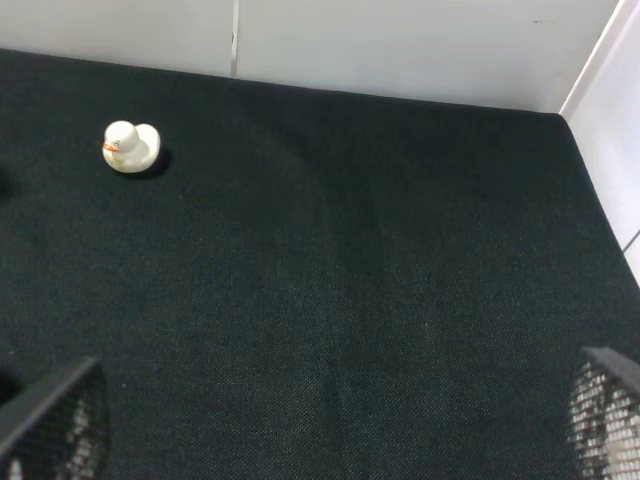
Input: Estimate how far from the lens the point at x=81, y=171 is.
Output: 51.6 cm
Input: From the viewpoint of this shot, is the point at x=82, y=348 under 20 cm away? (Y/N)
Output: N
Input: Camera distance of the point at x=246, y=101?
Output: 61.9 cm
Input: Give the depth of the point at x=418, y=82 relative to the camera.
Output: 66.6 cm
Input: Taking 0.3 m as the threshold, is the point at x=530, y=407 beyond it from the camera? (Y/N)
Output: Y
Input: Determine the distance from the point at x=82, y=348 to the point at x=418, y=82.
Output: 44.3 cm
